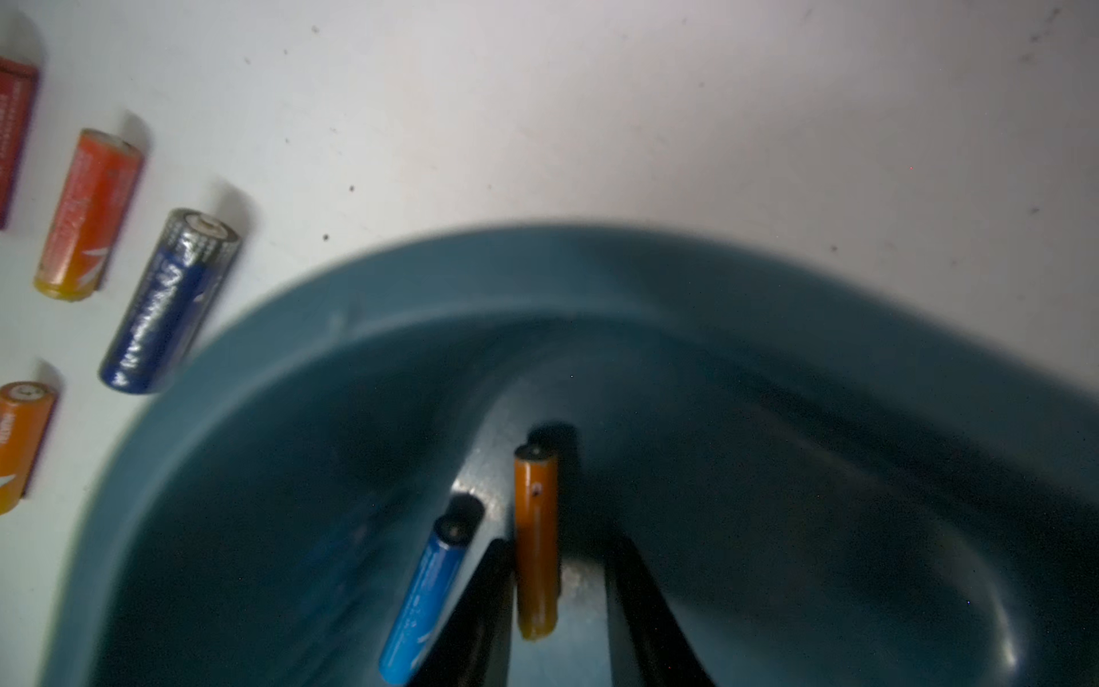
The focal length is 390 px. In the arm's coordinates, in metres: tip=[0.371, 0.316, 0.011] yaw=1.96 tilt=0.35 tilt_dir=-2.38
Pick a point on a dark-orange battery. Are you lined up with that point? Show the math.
Dark-orange battery: at (536, 536)
Spot straight below the gripper: (551, 562)
Error right in the image ≈ -0.003 m
Error up in the image ≈ 0.012 m
Image right, in the arm's axes = (cos(yaw), sin(yaw)) = (cos(1.96), sin(1.96)) = (-0.379, 0.925)
Image up, in the arm's axes = (-sin(yaw), cos(yaw)) = (-0.925, -0.379)
Move = error right · image right + error up · image up = -0.003 · (-0.379, 0.925) + 0.012 · (-0.925, -0.379) = (-0.010, -0.007) m
Goal = tip + move = (0.371, 0.316) + (-0.010, -0.007) = (0.361, 0.309) m
Length of the move = √((-0.010)² + (-0.007)²) = 0.012 m
Lined up (within 0.02 m)? 0.012 < 0.02, so yes
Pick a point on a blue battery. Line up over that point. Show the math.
Blue battery: at (425, 600)
Spot straight below the gripper: (551, 562)
Error right in the image ≈ -0.030 m
Error up in the image ≈ -0.007 m
Image right, in the arm's axes = (cos(yaw), sin(yaw)) = (cos(1.96), sin(1.96)) = (-0.379, 0.925)
Image up, in the arm's axes = (-sin(yaw), cos(yaw)) = (-0.925, -0.379)
Move = error right · image right + error up · image up = -0.030 · (-0.379, 0.925) + (-0.007) · (-0.925, -0.379) = (0.018, -0.025) m
Goal = tip + move = (0.371, 0.316) + (0.018, -0.025) = (0.389, 0.291) m
Length of the move = √(0.018² + (-0.025)²) = 0.031 m
Already lined up (within 0.02 m)? 0.031 ≥ 0.02, so no
